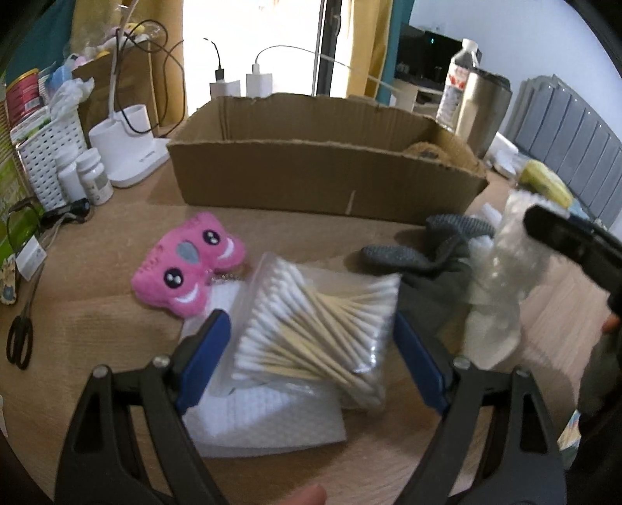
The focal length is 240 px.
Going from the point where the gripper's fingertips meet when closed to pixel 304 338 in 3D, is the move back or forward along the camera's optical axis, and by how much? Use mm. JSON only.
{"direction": "back", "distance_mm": 30}

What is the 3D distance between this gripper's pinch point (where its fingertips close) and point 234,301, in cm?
4.4

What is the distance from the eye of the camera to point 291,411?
0.10m

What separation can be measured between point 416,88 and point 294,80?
661 mm

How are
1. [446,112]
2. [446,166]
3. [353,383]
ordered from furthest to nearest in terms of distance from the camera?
1. [446,112]
2. [446,166]
3. [353,383]

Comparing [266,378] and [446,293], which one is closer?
[266,378]

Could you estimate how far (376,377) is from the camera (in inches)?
3.64

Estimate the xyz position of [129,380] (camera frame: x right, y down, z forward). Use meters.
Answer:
(-0.064, 0.046, 0.057)

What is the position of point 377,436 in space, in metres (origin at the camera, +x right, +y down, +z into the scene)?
(0.037, 0.099, 0.095)

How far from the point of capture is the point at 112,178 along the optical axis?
0.20 metres

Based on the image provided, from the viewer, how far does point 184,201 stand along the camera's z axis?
0.19 m

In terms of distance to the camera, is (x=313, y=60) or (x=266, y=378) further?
(x=313, y=60)

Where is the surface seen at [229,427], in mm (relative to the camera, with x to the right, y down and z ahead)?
(-38, 84, 86)

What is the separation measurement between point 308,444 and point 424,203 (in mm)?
185

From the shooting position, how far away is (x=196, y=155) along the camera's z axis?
0.14m

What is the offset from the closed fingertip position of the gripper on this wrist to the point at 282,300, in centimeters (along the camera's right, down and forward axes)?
(-1.2, -1.2, -2.4)

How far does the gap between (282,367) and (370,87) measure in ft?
3.58

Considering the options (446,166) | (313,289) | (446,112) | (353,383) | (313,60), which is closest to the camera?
(353,383)

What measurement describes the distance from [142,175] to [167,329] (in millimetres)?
191

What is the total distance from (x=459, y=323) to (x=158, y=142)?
39.3 centimetres

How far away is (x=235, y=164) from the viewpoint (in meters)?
0.15

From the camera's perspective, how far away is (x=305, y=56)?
953mm

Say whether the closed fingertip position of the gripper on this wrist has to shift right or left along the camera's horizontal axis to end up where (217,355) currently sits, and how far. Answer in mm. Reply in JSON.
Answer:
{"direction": "left", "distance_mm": 39}

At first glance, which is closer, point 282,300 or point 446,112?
point 282,300

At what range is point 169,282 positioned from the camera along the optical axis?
0.383 ft

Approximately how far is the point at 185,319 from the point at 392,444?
13.8 centimetres

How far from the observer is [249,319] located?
0.344ft
